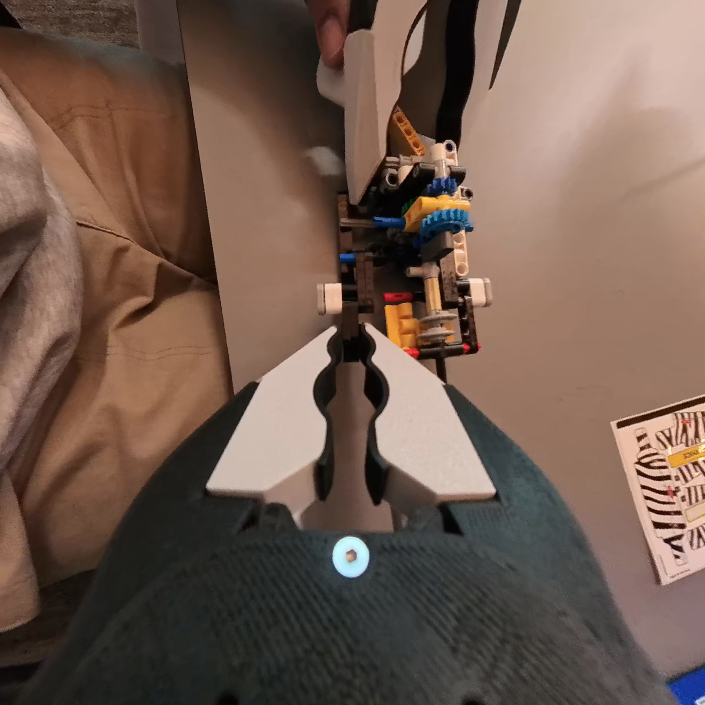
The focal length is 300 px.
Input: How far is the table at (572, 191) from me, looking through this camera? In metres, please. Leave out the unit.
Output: 0.210
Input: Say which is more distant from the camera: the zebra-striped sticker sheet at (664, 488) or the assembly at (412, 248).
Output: zebra-striped sticker sheet
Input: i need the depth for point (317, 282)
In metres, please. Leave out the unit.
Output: 0.181
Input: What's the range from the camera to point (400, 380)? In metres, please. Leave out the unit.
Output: 0.096
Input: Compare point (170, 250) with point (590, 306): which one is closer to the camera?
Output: point (590, 306)
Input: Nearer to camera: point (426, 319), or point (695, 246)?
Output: point (426, 319)
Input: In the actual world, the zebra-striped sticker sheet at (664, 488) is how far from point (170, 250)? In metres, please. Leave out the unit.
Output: 0.401
